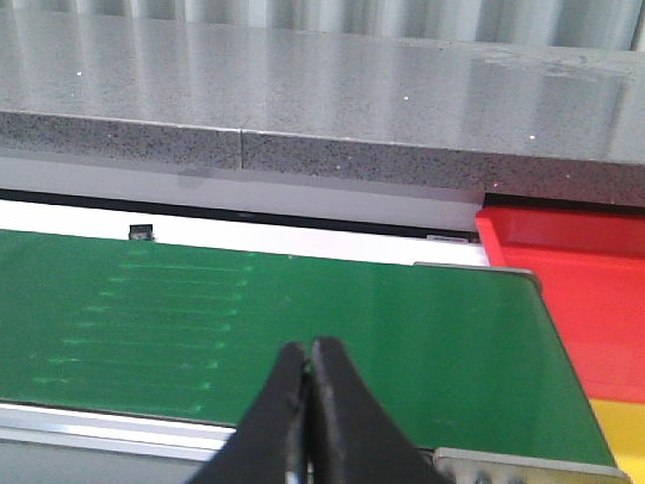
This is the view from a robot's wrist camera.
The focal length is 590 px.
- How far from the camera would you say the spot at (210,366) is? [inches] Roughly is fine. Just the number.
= 11
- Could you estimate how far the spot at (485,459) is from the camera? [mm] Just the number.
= 243
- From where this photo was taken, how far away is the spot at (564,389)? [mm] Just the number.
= 285
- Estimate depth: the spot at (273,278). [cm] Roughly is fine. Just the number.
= 36
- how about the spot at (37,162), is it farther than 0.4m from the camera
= yes
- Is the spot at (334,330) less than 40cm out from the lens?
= yes
